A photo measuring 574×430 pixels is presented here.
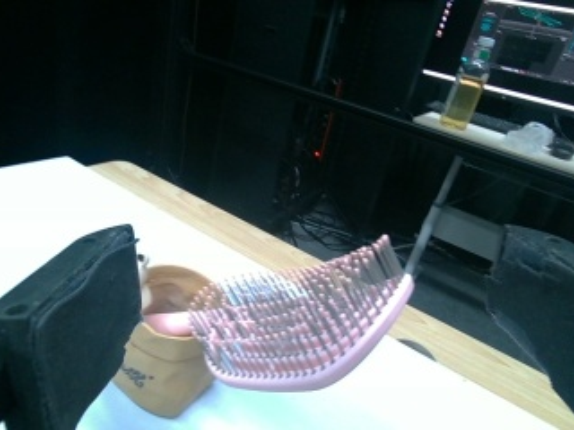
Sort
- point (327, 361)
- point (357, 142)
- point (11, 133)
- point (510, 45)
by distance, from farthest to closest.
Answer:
point (357, 142) → point (510, 45) → point (11, 133) → point (327, 361)

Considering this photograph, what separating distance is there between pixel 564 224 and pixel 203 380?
161.1 cm

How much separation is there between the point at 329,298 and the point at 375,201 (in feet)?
5.105

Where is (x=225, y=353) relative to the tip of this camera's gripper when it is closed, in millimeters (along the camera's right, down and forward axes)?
(-37, 61, 77)

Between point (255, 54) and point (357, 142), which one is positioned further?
point (357, 142)

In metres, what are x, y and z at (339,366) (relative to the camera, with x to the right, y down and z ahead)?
(0.019, 0.055, 0.141)

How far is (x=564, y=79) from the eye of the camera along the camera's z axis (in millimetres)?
1250

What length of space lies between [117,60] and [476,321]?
1651 millimetres

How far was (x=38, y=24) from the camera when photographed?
105.6cm

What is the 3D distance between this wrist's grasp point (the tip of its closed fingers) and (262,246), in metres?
0.405

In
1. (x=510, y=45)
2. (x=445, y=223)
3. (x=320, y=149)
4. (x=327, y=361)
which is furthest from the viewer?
(x=320, y=149)

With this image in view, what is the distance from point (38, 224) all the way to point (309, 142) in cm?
162.7

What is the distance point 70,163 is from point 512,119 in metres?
1.380

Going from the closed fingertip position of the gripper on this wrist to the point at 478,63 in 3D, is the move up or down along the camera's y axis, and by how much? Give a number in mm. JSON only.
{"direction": "up", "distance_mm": 419}

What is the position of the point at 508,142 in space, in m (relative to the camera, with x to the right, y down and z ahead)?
(0.610, -0.200, 1.079)

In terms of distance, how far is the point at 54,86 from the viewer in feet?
3.788

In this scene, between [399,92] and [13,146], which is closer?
[13,146]

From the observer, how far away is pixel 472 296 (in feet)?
5.687

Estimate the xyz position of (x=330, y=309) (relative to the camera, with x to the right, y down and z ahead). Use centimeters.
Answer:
(1.9, 4.0, 16.6)

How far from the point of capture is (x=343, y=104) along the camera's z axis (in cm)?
107.0

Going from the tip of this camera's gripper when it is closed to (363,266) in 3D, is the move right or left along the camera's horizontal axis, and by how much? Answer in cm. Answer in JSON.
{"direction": "right", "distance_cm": 2.6}

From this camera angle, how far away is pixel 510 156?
92.1 cm

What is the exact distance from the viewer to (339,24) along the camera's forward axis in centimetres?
176.7

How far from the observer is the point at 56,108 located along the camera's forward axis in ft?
3.878

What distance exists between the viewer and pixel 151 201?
0.556m

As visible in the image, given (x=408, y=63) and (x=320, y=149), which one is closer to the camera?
(x=408, y=63)

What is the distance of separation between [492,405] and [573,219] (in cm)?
140.8
